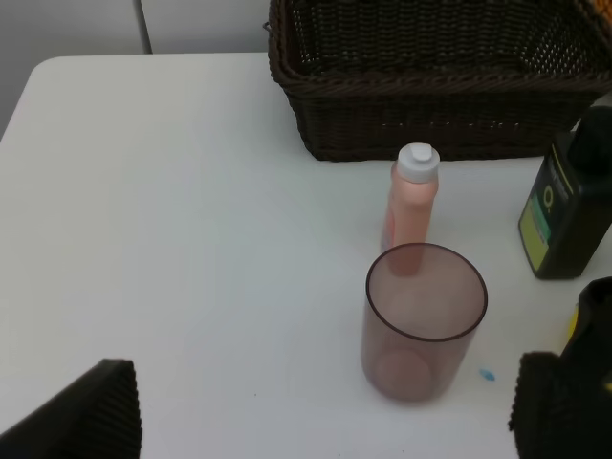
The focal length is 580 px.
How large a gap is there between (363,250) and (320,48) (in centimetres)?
28.2

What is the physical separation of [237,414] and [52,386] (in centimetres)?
13.4

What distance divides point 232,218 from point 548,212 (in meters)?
0.260

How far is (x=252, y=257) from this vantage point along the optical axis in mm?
487

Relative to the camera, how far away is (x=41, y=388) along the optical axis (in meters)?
0.412

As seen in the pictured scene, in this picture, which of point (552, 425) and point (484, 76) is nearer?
point (552, 425)

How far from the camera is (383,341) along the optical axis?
350 millimetres

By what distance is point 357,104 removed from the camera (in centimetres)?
49.5

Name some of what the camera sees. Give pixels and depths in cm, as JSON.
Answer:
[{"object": "dark basket", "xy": [430, 124], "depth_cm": 52.5}, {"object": "dark green bottle", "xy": [563, 220], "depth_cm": 41.0}, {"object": "cup", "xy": [426, 325], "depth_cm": 38.0}]

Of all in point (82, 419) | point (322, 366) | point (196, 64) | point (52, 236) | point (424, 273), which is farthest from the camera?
point (196, 64)

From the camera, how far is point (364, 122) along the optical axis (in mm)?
518

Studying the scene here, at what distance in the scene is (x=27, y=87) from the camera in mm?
648

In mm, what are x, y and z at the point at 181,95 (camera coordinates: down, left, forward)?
(-152, 143, 639)

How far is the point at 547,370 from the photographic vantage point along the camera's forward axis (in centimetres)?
11.0

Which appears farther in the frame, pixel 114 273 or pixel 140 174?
pixel 140 174

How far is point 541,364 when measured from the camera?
113 millimetres

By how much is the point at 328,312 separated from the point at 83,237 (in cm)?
22.2

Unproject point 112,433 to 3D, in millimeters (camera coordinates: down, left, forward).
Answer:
(36, 36, 105)
